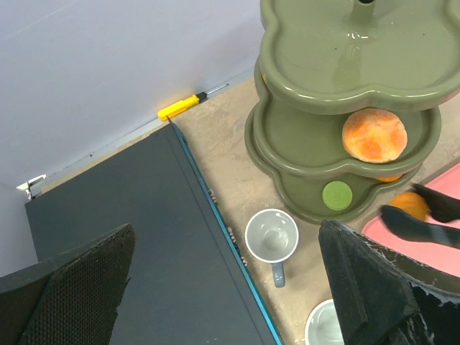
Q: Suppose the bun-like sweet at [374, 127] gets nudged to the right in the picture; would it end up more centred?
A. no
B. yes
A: A
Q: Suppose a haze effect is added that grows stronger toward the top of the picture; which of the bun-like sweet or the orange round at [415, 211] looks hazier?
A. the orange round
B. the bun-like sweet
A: B
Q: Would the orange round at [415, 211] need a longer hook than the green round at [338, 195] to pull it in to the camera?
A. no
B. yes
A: A
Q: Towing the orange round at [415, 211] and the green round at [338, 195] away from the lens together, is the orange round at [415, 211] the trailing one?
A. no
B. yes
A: B
